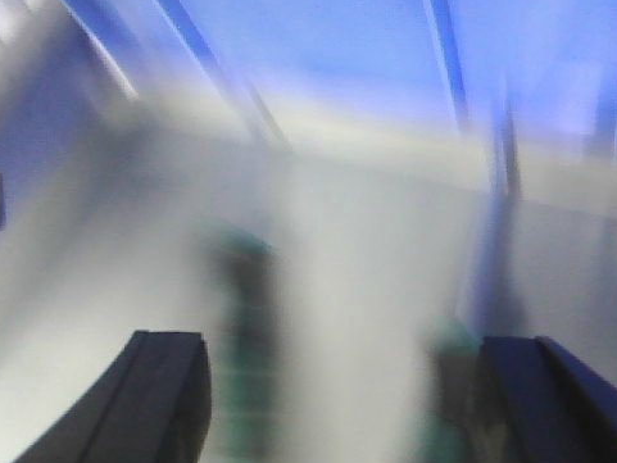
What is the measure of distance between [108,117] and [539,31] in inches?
9.91

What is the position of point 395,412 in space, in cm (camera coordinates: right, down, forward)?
(3.3, 6.8, 24.0)

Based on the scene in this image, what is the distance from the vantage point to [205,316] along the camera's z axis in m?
0.290

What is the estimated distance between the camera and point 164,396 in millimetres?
90

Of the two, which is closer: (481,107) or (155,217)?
(481,107)

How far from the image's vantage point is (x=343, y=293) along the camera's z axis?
0.271 m

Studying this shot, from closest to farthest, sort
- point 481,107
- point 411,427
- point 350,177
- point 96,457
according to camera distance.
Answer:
1. point 96,457
2. point 411,427
3. point 481,107
4. point 350,177

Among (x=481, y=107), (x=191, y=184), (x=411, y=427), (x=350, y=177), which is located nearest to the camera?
(x=411, y=427)

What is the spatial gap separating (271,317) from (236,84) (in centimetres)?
13.2

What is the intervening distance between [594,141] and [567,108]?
0.019 meters

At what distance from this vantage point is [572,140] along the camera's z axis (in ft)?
0.832

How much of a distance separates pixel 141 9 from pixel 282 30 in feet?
0.271

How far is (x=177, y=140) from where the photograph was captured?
13.82 inches

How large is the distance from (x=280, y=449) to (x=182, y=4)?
0.666 ft

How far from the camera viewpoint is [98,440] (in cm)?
8.1

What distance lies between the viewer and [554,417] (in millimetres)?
88

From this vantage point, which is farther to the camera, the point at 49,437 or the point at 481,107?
the point at 481,107

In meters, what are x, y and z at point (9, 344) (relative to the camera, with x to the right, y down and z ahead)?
(-0.144, 0.054, 0.321)

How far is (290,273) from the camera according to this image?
285 mm

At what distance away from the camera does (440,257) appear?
0.263 metres

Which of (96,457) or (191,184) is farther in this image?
(191,184)

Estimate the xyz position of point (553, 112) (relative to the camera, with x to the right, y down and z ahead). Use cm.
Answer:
(9.7, -4.8, 24.8)

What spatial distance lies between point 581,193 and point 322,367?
12.7 centimetres
